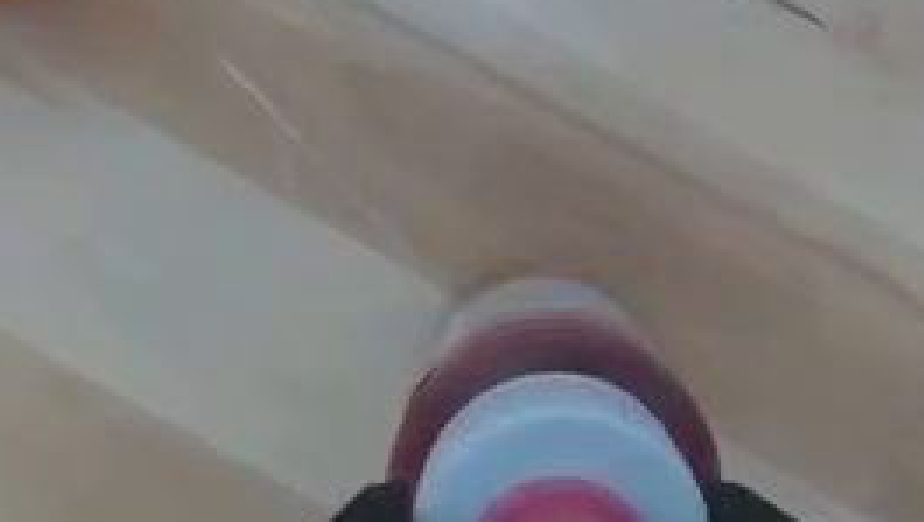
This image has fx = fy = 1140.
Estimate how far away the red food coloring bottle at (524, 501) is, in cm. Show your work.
Real size ≈ 2.5 cm
Endpoints: (413, 492), (709, 518)
Size in pixels = √((709 - 413)² + (518 - 492)²) = 297 px
Distance = focal length · real size / size in pixels = 1140 · 2.5 / 297 = 9.6 cm
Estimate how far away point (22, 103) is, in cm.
18.9
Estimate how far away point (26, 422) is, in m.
0.198
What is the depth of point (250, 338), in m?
0.194
